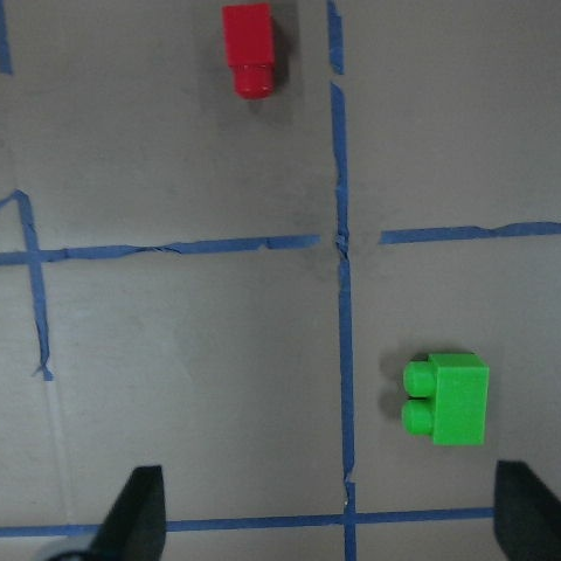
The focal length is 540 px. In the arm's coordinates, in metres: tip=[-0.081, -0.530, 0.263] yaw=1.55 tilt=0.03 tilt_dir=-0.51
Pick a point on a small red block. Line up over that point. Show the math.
Small red block: pixel (249, 28)
Where the gripper would land: (306, 308)
Error right in the picture: about -0.035 m
Error up in the picture: about 0.194 m
Picture right, in the arm's axes = (cos(yaw), sin(yaw)) = (cos(1.55), sin(1.55)) = (0.021, 1.000)
Picture up, in the arm's axes = (-sin(yaw), cos(yaw)) = (-1.000, 0.021)
Move = error right * picture right + error up * picture up = -0.035 * (0.021, 1.000) + 0.194 * (-1.000, 0.021) = (-0.195, -0.031) m
New position = tip + move = (-0.081, -0.530) + (-0.195, -0.031) = (-0.276, -0.561) m
Distance to move = sqrt((-0.195)^2 + (-0.031)^2) = 0.197 m
Lined up before the move (within 0.02 m)? 0.197 >= 0.02, so no
